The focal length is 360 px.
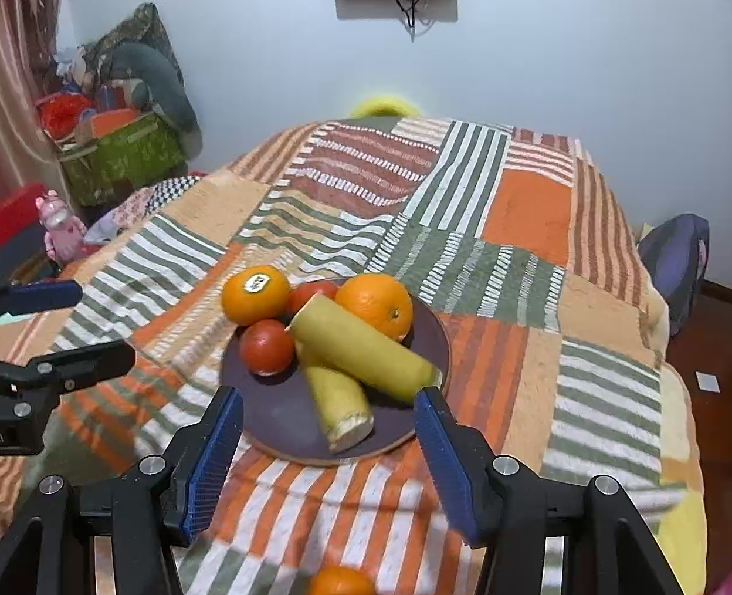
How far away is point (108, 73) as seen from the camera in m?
1.07

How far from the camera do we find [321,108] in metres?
1.27

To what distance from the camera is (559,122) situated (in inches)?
41.18

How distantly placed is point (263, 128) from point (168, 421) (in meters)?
1.42

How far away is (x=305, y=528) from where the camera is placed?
0.639 feet

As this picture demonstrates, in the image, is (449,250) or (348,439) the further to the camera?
(449,250)

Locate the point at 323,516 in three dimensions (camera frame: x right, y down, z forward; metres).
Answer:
(-0.024, 0.141, 0.204)

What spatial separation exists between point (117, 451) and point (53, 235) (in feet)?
2.84

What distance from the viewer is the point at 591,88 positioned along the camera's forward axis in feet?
3.01

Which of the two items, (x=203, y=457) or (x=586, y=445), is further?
(x=586, y=445)

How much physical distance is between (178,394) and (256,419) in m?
0.09

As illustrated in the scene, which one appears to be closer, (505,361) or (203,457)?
(203,457)

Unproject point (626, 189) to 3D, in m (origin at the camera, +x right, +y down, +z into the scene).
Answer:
(1.024, -0.417, 1.099)

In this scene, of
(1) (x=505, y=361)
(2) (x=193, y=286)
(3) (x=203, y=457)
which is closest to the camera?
(3) (x=203, y=457)

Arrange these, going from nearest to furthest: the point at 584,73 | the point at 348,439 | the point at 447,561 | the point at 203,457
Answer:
the point at 203,457, the point at 447,561, the point at 348,439, the point at 584,73

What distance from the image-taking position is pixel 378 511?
0.677 ft

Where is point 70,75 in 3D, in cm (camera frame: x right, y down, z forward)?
(-139.5, -112.2, 106.5)

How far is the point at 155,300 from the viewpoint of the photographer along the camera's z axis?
1.231 ft

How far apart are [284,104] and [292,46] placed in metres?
0.25

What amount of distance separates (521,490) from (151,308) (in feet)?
1.35

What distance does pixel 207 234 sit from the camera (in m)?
0.45

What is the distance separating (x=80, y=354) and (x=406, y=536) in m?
0.21

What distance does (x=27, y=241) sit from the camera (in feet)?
2.27
